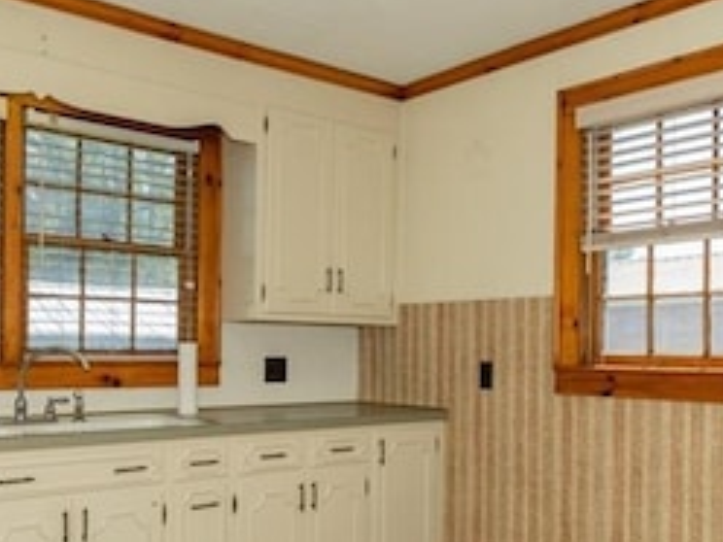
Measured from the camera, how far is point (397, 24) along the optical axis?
11.7 feet

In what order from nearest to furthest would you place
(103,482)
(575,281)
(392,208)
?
1. (103,482)
2. (575,281)
3. (392,208)

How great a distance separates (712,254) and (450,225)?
1.32 m

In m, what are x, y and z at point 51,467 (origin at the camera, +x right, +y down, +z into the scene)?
(-1.02, 0.66, 2.74)

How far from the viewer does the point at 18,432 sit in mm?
2883

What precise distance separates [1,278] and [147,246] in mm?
641

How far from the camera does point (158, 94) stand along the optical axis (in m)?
3.58

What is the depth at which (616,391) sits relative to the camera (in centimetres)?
323

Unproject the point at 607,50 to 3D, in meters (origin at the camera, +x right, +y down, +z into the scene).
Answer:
(0.98, -0.86, 3.44)

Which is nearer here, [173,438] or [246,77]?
[173,438]

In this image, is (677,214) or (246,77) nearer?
(677,214)

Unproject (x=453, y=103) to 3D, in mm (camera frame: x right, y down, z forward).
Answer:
(443, -777, 4109)

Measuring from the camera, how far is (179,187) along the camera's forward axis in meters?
3.81

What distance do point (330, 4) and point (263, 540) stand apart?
211cm

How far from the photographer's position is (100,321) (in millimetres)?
3518

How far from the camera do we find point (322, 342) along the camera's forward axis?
4312 mm

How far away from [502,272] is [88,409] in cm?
187

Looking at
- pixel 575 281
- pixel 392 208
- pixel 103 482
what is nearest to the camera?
pixel 103 482

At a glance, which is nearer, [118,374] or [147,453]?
[147,453]

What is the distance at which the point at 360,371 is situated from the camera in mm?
4464

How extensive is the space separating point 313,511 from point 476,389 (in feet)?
3.12

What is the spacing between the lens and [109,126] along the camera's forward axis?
3.57 metres

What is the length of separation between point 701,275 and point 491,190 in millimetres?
1096
